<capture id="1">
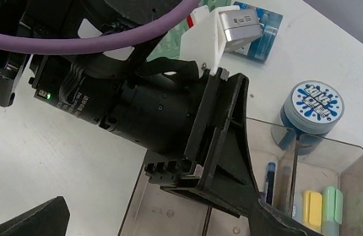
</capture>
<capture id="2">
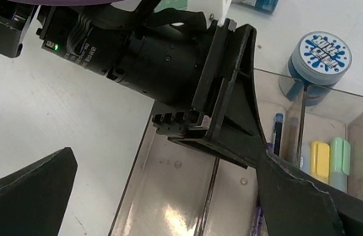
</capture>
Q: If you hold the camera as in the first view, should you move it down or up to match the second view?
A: Down
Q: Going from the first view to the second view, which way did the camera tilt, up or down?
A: Down
